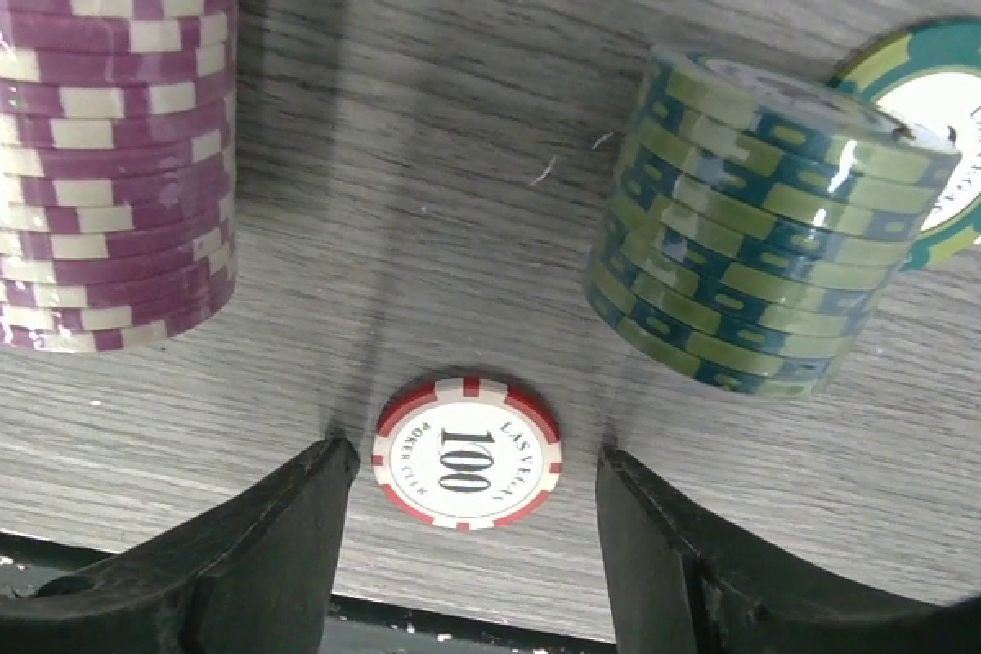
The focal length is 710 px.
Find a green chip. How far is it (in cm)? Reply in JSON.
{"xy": [792, 111], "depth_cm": 7.6}
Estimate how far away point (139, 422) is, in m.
0.146
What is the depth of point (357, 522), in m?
0.164
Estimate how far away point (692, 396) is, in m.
0.142
